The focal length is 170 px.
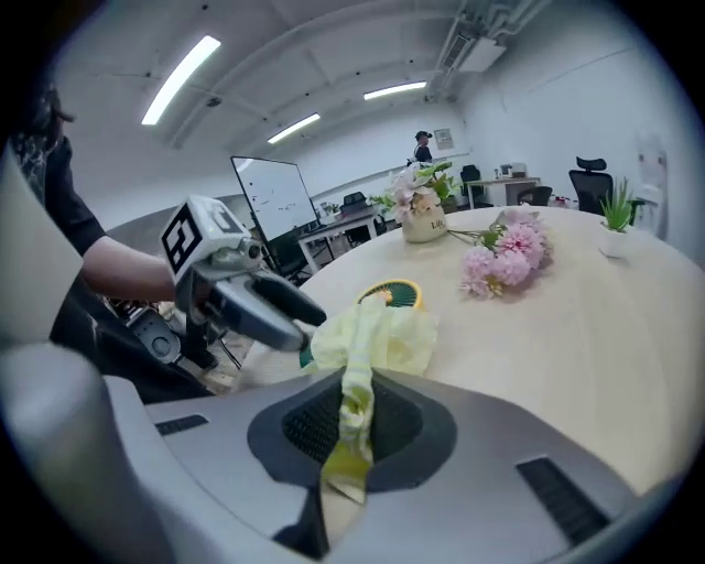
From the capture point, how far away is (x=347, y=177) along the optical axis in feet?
13.677

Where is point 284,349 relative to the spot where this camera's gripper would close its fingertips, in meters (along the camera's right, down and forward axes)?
(-0.055, 0.004, 0.027)

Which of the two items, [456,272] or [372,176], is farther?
[372,176]

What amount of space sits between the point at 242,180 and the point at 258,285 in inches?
70.81

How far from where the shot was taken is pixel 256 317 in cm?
12.4

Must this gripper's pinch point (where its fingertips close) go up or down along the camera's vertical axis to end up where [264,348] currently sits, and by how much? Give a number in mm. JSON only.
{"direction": "down", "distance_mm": 52}

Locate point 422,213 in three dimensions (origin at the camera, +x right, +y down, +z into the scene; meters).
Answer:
(0.162, -0.175, 0.370)

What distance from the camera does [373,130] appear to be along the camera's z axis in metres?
3.437

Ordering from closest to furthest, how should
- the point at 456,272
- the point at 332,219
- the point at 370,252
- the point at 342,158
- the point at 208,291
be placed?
the point at 208,291
the point at 456,272
the point at 370,252
the point at 332,219
the point at 342,158

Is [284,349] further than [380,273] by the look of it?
No

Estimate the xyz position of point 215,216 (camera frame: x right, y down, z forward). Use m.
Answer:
(-0.152, -0.074, 0.141)

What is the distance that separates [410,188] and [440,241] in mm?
148

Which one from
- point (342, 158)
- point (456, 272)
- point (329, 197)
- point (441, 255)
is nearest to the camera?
point (456, 272)

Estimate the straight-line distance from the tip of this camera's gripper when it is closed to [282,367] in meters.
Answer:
0.138

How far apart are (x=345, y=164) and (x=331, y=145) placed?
2.247 ft

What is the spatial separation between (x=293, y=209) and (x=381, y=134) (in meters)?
3.607

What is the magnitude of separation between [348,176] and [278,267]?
12.514 ft

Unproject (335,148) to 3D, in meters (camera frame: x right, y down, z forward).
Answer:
(-0.555, -3.755, 3.790)

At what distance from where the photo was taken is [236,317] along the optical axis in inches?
4.89

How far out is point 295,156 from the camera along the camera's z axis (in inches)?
157.17

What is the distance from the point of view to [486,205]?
10.913 ft

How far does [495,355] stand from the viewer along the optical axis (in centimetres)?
11.8

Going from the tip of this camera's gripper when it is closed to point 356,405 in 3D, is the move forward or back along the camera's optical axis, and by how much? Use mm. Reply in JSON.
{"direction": "back", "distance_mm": 19}

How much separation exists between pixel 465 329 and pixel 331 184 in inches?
203.06

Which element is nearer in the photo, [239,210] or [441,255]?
[441,255]

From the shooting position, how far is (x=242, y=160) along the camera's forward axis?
1.272m

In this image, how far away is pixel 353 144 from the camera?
12.132 ft
